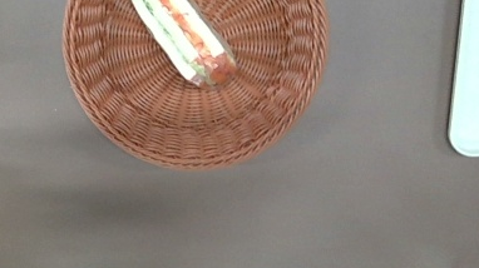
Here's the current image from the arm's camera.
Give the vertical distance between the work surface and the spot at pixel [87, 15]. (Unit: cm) 3.8
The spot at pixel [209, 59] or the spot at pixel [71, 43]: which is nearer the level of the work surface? spot at pixel [71, 43]
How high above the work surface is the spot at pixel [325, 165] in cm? 0.0
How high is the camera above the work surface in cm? 60.6
